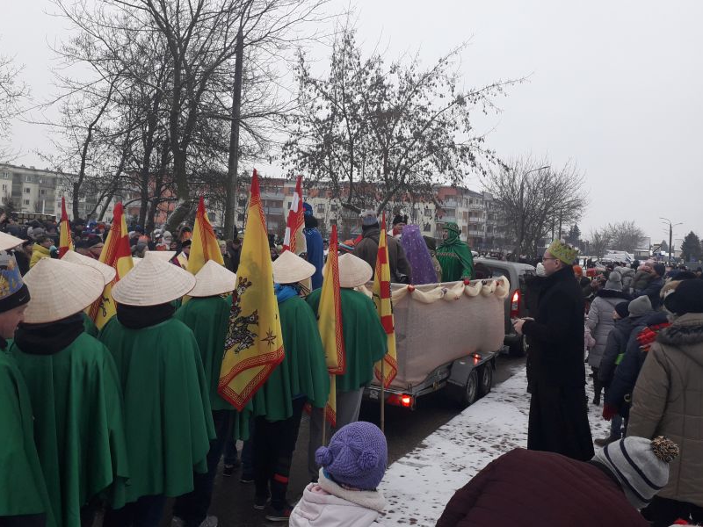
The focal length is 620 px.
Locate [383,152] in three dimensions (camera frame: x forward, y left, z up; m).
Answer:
(15.89, -0.82, 2.84)

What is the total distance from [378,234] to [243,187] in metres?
13.0

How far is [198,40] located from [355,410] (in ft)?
42.3

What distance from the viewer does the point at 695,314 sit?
12.5 feet

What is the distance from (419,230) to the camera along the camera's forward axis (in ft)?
29.4

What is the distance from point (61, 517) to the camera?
118 inches

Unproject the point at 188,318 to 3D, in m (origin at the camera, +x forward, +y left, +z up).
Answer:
(4.68, 1.23, -0.41)

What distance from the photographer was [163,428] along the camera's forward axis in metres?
3.56

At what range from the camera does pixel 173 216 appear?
15055 mm

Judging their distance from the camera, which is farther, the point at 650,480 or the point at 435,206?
the point at 435,206

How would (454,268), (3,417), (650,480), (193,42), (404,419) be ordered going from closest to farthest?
(650,480) → (3,417) → (404,419) → (454,268) → (193,42)

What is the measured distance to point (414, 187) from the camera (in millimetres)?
16734

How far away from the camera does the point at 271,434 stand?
494 cm

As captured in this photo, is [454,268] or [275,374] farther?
[454,268]

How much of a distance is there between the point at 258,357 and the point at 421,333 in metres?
2.85

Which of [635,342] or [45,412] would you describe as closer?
[45,412]

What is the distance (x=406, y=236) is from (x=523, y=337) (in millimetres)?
4439

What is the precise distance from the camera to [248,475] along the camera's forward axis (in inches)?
227

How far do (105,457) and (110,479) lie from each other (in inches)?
4.9

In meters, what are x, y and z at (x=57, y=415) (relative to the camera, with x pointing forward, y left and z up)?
(3.02, 1.43, -0.74)

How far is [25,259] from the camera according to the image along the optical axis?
8492 mm

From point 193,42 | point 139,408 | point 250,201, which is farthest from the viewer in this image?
point 193,42

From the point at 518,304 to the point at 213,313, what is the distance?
25.4 feet
